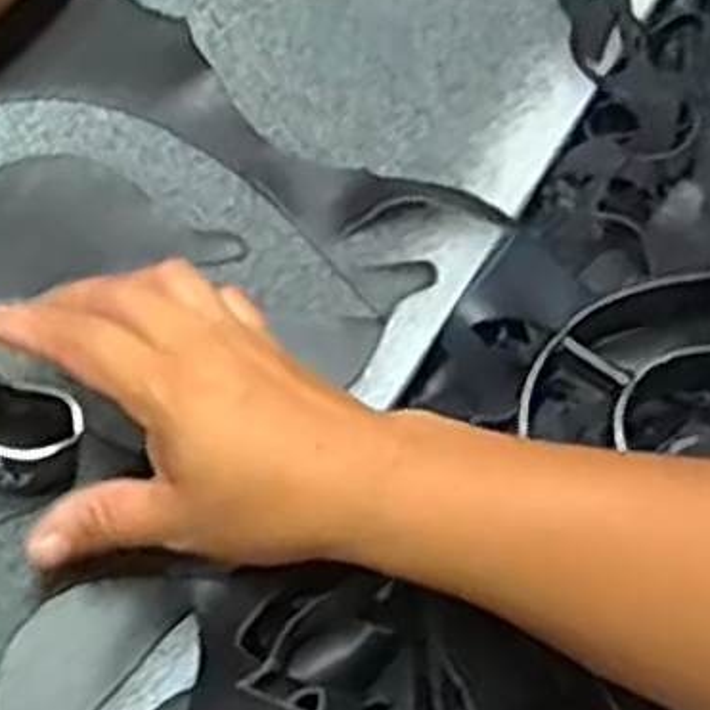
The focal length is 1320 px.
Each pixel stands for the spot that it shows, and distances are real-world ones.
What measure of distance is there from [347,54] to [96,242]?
17.1 cm

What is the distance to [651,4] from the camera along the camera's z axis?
71.4 cm

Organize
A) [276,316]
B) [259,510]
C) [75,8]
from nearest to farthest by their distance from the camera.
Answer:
1. [259,510]
2. [276,316]
3. [75,8]

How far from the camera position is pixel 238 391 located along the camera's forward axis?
443mm

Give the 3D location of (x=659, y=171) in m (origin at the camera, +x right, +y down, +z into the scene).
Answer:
(0.151, -0.092, 0.672)

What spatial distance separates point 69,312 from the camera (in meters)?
0.459

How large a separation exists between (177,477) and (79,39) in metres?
0.276

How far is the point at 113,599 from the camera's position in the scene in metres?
0.483

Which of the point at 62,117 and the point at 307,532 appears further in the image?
the point at 62,117

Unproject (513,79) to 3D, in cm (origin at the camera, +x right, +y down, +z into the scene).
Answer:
(7.9, -13.8, 66.3)

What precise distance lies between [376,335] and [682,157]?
22.4 cm

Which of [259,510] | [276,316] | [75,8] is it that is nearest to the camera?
[259,510]

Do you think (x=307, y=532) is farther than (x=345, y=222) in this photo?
No

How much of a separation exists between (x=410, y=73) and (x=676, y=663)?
0.334 m

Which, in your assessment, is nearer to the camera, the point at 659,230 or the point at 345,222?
the point at 345,222

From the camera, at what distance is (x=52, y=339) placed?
447mm

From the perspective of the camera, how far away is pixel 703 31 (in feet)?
2.441

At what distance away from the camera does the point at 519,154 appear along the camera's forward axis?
63.9cm

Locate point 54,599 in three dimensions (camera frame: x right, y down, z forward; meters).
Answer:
(-0.110, 0.089, 0.478)

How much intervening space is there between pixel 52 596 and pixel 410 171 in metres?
0.264

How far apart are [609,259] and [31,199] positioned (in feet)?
0.900

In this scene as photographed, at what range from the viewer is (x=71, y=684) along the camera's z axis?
46.4cm

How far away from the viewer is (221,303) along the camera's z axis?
0.489m
